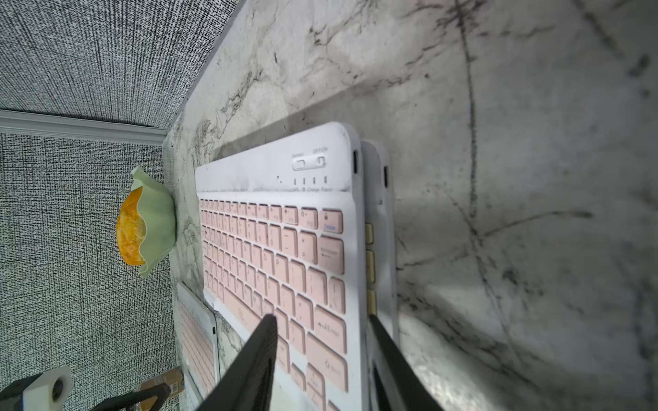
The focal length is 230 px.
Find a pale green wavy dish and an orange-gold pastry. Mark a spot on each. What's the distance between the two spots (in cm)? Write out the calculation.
Pale green wavy dish: pixel (156, 213), depth ≈ 46.8 cm
Orange-gold pastry: pixel (131, 227), depth ≈ 44.7 cm
Difference across the image ≈ 4.2 cm
Depth difference = 46.8 − 44.7 = 2.1 cm
Distance = √(difference across the image² + depth difference²) = √(4.2² + 2.1²) = 4.7 cm
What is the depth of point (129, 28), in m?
0.302
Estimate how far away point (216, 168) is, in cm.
22.7
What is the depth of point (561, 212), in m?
0.063
